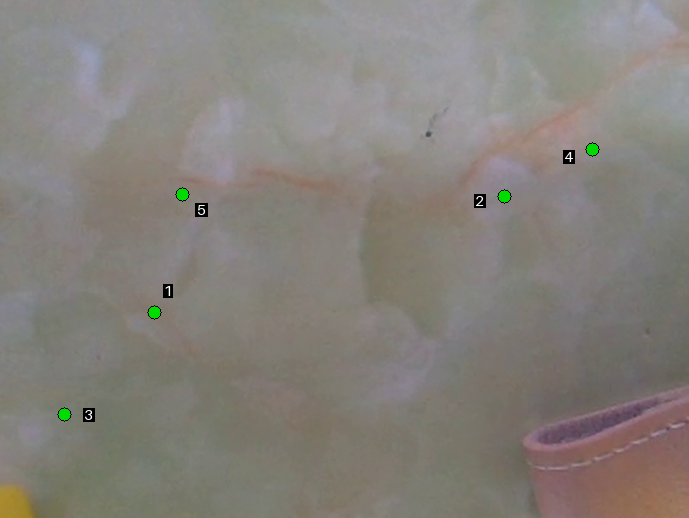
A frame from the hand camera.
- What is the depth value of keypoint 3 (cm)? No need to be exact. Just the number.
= 9
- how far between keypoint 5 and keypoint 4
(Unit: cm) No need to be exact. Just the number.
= 6
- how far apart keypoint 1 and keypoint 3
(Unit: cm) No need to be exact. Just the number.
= 2
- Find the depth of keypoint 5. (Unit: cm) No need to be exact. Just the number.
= 9
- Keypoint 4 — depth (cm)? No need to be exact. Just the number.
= 10
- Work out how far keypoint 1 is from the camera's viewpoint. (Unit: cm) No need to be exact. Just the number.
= 9
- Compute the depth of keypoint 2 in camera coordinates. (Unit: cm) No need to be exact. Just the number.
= 10
